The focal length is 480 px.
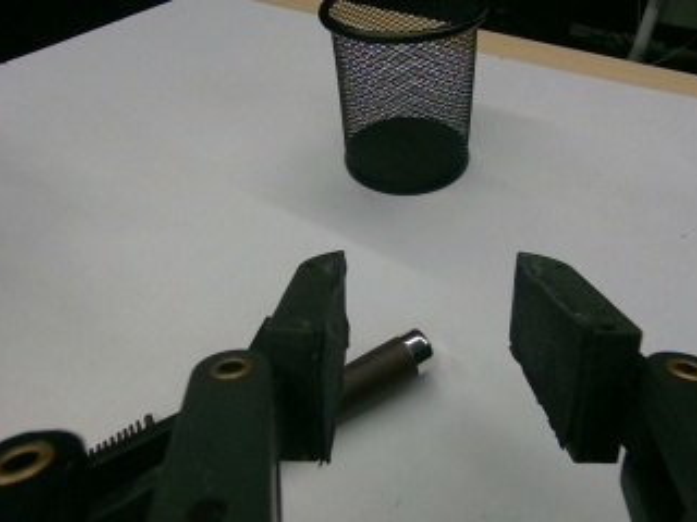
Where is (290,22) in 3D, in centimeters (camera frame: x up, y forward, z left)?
(25.0, 50.1, 5.9)

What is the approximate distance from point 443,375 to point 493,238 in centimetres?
9.1

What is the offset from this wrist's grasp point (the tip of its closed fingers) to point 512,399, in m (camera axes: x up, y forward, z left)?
(-0.051, 0.081, -0.050)

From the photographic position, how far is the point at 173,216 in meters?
0.298

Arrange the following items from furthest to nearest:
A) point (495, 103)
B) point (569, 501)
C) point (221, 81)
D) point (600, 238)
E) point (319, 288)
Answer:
1. point (221, 81)
2. point (495, 103)
3. point (600, 238)
4. point (569, 501)
5. point (319, 288)

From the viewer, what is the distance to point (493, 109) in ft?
1.147

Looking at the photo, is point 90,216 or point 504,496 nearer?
point 504,496

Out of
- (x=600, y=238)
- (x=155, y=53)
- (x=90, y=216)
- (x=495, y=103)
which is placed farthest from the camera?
(x=155, y=53)

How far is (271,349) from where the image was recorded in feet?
0.243

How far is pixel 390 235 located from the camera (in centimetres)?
26.7

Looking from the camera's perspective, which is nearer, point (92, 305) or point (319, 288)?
point (319, 288)

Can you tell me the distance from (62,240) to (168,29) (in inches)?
12.52

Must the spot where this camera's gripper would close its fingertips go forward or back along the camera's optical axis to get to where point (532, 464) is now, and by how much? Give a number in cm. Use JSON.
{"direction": "forward", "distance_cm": 6.2}

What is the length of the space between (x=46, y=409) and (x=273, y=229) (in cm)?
13.7

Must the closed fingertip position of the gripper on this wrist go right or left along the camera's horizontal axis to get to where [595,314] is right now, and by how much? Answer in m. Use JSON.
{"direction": "right", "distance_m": 0.021}

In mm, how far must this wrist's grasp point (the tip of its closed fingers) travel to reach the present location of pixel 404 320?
117

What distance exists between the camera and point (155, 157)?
34.6cm

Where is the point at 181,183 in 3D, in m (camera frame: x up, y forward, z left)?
(0.051, 0.321, 0.108)

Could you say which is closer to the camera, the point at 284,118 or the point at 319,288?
the point at 319,288

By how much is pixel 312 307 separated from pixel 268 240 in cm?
20.0

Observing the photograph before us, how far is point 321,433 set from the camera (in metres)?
0.076

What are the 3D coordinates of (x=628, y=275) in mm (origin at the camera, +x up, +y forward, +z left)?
(-7, 229, -143)

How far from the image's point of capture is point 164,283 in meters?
0.259

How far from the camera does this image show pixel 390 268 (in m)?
0.250

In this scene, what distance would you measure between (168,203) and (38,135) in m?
0.155

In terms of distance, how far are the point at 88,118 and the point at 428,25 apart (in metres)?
0.281

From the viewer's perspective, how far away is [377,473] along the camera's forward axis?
0.179 m
